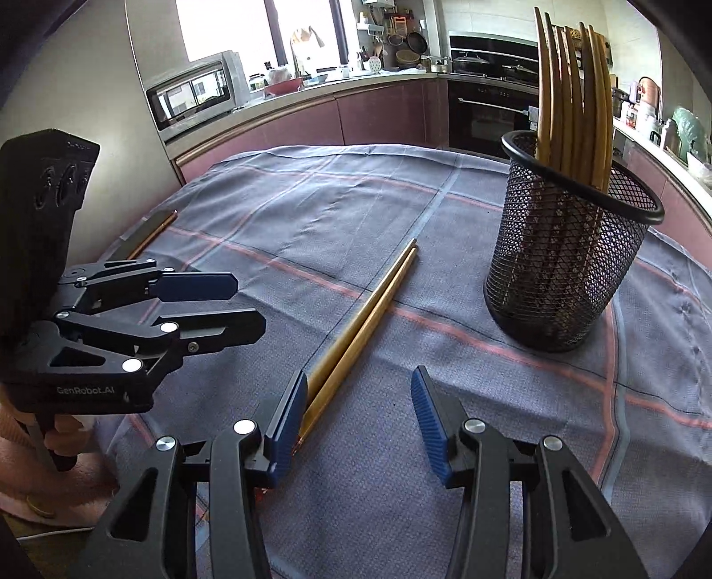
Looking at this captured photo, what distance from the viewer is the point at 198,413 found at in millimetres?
133

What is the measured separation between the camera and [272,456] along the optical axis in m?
0.067

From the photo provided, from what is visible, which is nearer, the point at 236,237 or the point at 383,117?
the point at 236,237

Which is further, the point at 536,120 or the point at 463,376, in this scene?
the point at 536,120

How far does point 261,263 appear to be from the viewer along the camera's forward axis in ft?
0.691

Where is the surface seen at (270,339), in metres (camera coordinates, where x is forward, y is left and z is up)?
(0.162, 0.054, -0.019)

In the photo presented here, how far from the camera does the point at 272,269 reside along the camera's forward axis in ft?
0.672

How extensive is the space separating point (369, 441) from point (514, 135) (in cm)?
16.7

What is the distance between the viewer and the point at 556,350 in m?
0.126

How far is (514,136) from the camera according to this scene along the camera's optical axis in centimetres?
10.0

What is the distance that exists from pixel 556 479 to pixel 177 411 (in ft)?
0.615

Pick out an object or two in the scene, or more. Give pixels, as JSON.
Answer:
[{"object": "mesh cup", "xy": [565, 267]}]

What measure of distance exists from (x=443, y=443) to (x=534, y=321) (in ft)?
0.299

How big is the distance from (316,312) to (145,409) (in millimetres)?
116

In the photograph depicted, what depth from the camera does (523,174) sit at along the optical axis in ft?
0.291

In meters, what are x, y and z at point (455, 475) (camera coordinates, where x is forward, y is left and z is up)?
(0.064, -0.028, -0.048)

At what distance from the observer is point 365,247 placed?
0.205 m

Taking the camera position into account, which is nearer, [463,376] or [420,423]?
[420,423]
